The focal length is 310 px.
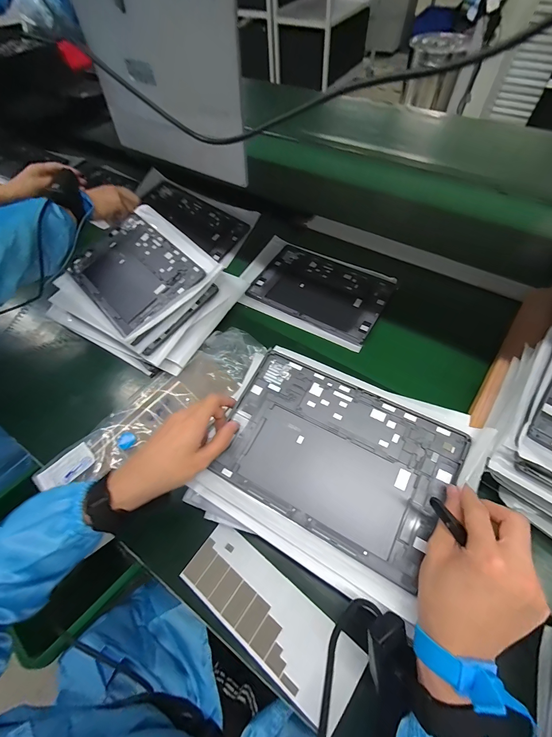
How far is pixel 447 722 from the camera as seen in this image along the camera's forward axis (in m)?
0.227

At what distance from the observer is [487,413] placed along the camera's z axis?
0.416 m

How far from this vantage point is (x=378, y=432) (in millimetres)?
354

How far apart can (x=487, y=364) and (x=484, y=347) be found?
0.109 ft

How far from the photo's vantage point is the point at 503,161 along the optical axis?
145.9cm

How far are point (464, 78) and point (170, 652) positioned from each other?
3.044 meters

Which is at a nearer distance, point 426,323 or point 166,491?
point 166,491

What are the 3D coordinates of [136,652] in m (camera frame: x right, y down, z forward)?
(-0.199, 0.405, 0.437)

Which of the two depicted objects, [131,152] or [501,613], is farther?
[131,152]

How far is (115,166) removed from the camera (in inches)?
35.79

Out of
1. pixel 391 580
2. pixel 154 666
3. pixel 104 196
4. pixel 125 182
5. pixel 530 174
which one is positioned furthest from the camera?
pixel 530 174

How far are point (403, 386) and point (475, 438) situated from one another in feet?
0.594

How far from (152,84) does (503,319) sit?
0.785 metres

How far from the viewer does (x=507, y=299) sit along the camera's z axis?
0.586 m

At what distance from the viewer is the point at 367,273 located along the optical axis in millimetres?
638

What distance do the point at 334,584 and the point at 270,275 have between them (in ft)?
1.736

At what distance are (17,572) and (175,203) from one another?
0.730 metres

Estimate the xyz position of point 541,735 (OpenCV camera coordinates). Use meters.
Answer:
(0.245, 0.339, 0.283)

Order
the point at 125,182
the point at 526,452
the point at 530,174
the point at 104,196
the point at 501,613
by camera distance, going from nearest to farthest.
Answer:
1. the point at 501,613
2. the point at 526,452
3. the point at 104,196
4. the point at 125,182
5. the point at 530,174

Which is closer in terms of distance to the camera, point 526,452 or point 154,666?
point 526,452

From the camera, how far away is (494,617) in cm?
22.5

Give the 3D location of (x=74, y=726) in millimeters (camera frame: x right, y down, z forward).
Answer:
(-181, 322, 276)

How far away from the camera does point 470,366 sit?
0.503m
